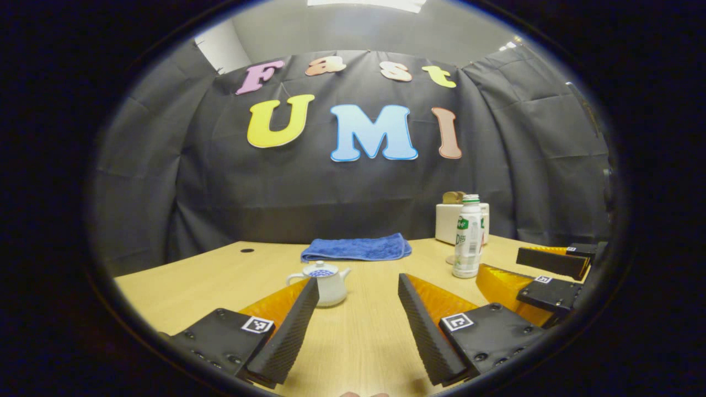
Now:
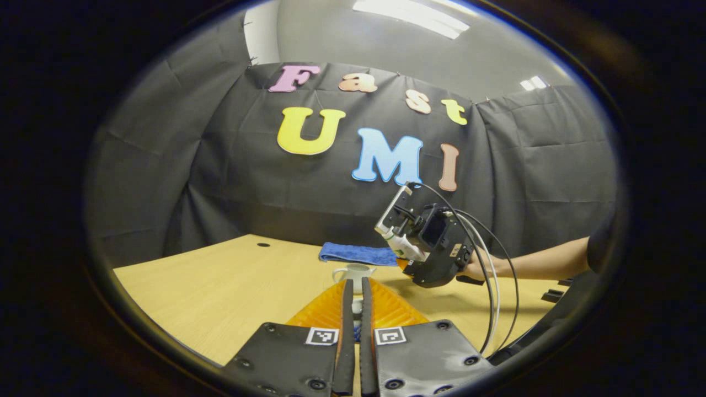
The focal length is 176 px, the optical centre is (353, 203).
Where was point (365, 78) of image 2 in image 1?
[332, 59]
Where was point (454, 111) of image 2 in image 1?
[438, 75]
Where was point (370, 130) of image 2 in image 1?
[344, 107]
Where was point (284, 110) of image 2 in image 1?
[252, 108]
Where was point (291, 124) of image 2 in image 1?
[259, 119]
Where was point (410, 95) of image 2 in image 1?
[385, 66]
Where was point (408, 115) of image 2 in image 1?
[387, 85]
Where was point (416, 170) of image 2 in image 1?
[407, 139]
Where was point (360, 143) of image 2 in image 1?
[335, 122]
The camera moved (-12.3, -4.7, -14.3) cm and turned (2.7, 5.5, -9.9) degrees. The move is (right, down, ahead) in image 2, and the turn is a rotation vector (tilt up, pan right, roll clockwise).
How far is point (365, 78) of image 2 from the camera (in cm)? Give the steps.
Same point in image 1: (332, 59)
Lens distortion: too large to triangulate
Estimated depth: about 102.8 cm
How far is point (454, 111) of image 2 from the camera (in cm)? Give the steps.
Same point in image 1: (438, 75)
Lens distortion: too large to triangulate
Estimated depth: about 108.2 cm
